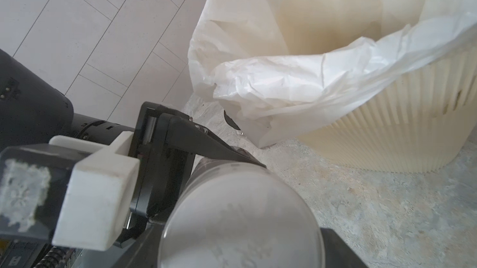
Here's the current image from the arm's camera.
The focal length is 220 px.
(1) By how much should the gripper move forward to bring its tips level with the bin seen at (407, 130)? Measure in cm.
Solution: 9.6 centimeters along the approach axis.
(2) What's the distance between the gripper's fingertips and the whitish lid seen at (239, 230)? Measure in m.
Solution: 0.018 meters, roughly.
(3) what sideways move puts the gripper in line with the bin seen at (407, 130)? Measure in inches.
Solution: Should be 5.6 inches right.
